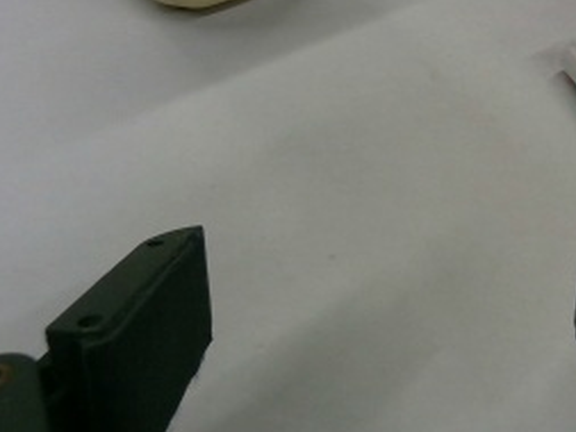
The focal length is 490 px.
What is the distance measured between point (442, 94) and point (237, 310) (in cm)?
11.6

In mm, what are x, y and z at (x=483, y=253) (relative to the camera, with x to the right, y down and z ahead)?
(63, 12, 152)

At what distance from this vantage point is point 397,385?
0.427ft

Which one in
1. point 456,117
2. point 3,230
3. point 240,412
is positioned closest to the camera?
point 240,412

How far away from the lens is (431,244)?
0.502 feet

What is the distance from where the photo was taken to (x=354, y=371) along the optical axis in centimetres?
13.2

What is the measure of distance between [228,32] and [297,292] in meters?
0.12

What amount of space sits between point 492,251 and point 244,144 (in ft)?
0.30

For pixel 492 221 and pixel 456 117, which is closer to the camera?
pixel 492 221

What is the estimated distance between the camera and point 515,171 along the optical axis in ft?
0.56

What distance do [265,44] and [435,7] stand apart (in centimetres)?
8.3

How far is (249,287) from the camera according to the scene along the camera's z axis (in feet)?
0.47

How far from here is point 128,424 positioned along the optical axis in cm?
6.8

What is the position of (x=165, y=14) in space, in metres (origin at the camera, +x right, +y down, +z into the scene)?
(-0.049, -0.081, 0.207)

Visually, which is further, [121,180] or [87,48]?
[87,48]

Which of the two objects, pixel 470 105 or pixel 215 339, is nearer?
pixel 215 339

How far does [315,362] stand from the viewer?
0.13 meters

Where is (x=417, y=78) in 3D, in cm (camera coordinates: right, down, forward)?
(5.2, -5.5, 19.3)

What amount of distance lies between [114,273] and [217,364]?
61mm

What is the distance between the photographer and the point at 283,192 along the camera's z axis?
16.2cm

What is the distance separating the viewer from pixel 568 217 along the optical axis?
0.524ft

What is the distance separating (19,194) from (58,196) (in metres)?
0.01

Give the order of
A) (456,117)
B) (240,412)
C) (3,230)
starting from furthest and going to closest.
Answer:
(456,117), (3,230), (240,412)
